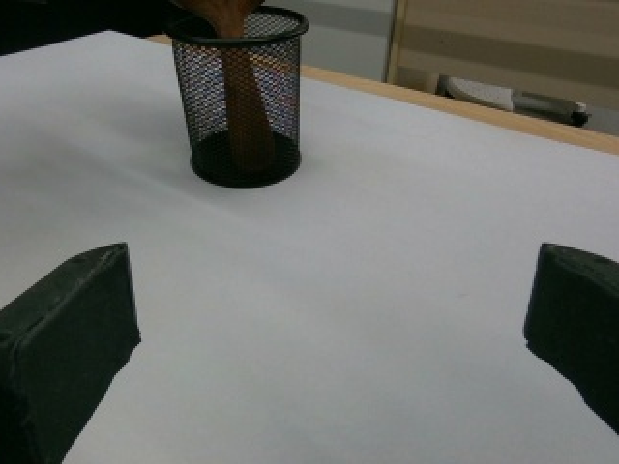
I'm wondering how far the point at (356, 194) is from the point at (449, 144). Give it in metres.
approximately 0.114 meters
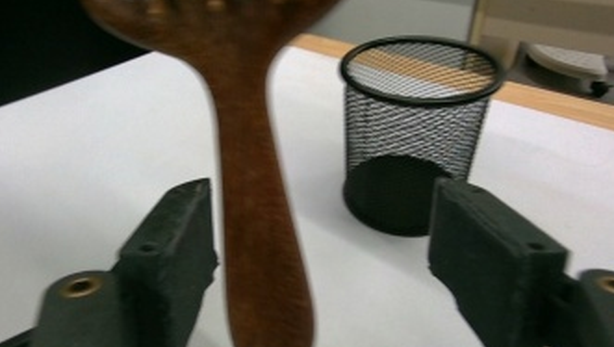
I'm wondering how far the point at (340, 17) is from the point at (600, 17). Give it in metres.
approximately 0.882 meters
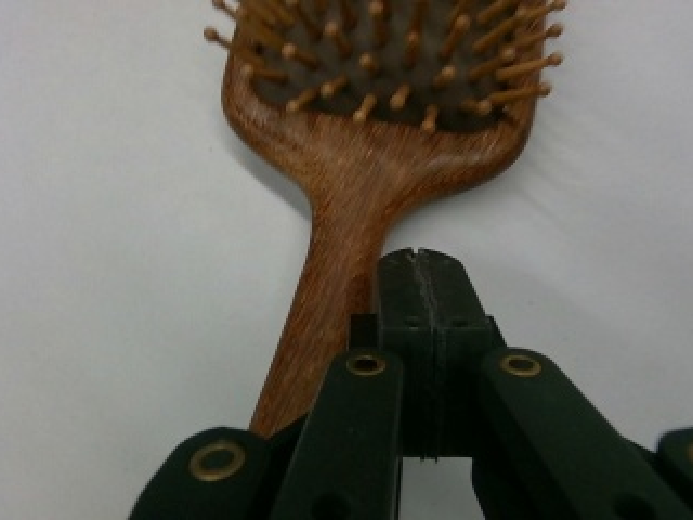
I'm wondering how far the point at (306, 274) is from the point at (284, 267). Give it in metres.
approximately 0.021 meters
